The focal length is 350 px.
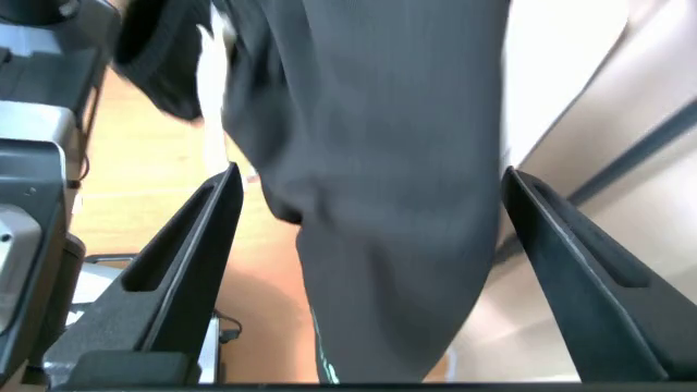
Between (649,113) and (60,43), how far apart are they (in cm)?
85.8

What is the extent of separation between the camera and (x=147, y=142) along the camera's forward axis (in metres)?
1.36

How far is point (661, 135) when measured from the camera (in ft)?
1.09

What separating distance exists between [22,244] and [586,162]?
0.87m

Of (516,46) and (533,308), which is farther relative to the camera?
(533,308)

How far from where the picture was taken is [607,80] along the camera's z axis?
587 millimetres

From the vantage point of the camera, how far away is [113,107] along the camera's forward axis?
4.654 ft

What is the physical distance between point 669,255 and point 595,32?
1.248 feet

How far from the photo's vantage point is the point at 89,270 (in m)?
0.87

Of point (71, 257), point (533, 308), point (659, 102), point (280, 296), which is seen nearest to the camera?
point (71, 257)

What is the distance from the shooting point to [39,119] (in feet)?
1.22

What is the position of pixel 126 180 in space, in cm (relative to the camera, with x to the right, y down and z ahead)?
(-78.2, -5.9, 126.4)

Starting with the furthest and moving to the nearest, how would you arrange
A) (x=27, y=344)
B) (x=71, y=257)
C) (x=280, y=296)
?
(x=280, y=296), (x=71, y=257), (x=27, y=344)

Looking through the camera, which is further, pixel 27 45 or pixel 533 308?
pixel 533 308

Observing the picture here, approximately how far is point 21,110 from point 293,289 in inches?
36.39

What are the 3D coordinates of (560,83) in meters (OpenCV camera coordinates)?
(0.390, -0.204, 0.624)

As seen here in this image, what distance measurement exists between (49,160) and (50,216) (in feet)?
0.20

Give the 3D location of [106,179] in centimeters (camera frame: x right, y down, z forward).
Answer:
(-84.6, -6.2, 124.6)

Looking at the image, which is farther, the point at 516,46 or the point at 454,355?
the point at 454,355

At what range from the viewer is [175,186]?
128.9 cm

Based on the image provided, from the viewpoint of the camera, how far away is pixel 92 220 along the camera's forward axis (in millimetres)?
1158

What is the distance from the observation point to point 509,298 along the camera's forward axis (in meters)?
0.92

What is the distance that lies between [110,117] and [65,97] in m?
1.17
